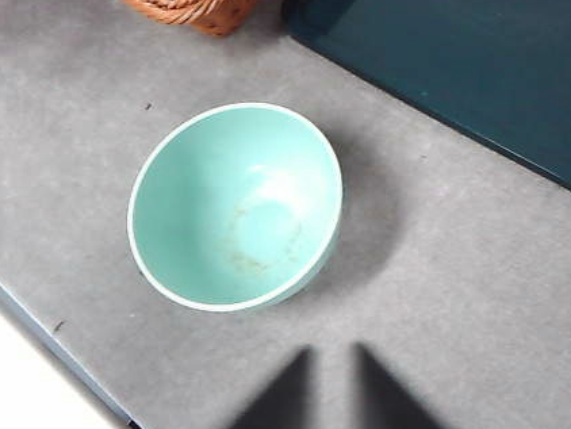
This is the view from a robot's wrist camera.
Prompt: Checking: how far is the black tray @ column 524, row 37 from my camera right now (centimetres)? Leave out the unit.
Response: 37.2

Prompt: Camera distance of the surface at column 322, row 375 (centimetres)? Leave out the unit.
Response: 33.6

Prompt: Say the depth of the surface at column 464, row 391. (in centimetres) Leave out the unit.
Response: 31.2

